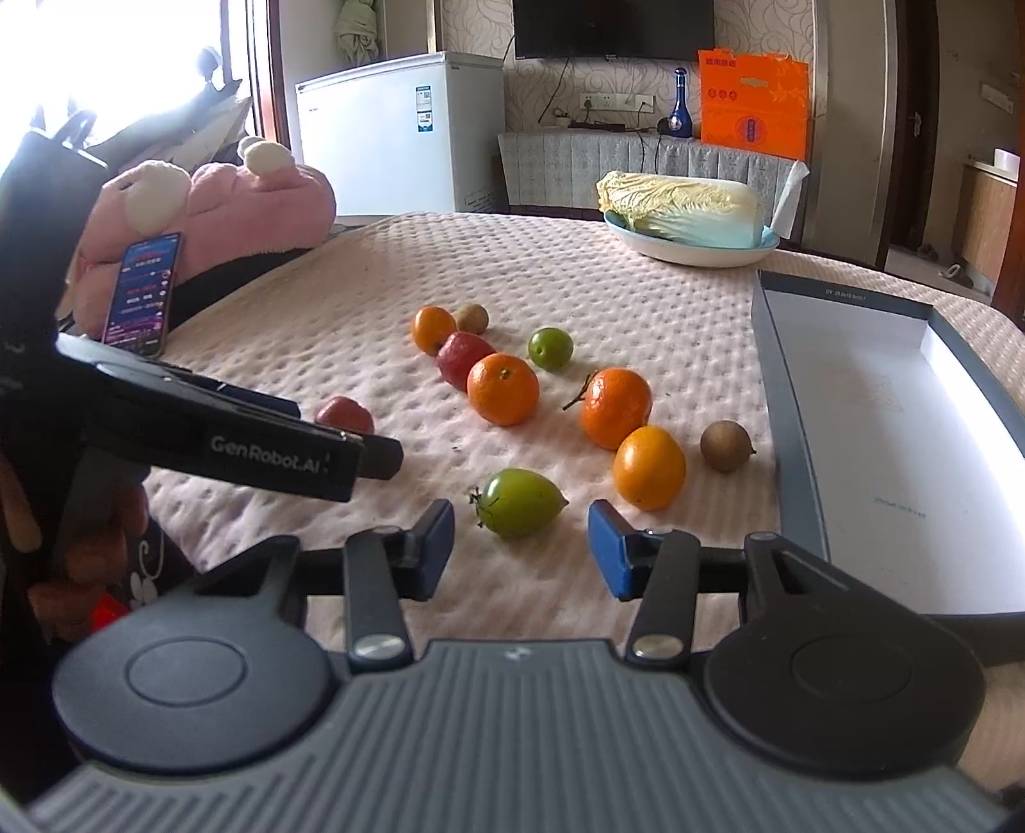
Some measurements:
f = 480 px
To put the cabbage on the opposite side of the green fruit near (517, 502) in the camera's view, should it be moved right or left?
Left.
If the camera photo were rotated 180 degrees, which side of the cabbage would the red fruit near (464, 348) appear on: left or right?
Right.
Sliding a ruler held flat across the picture from its top edge downward, which of the red fruit near (464, 348) or the green fruit near (517, 502) does the ruler reach first?
The red fruit.
